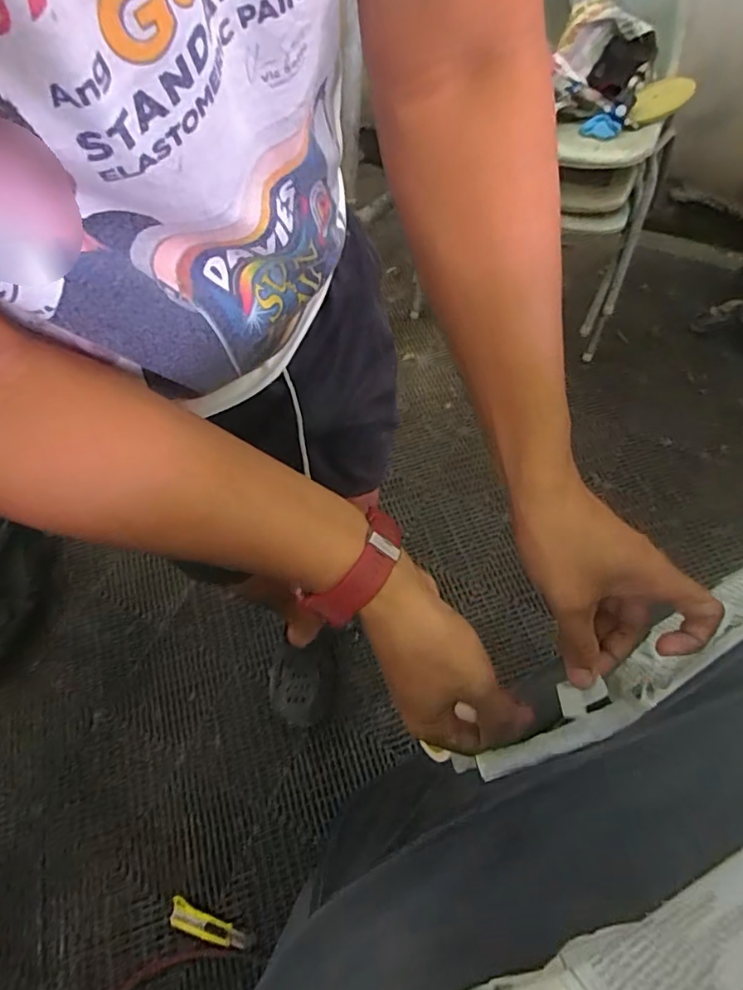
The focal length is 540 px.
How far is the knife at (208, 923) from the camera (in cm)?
95.4
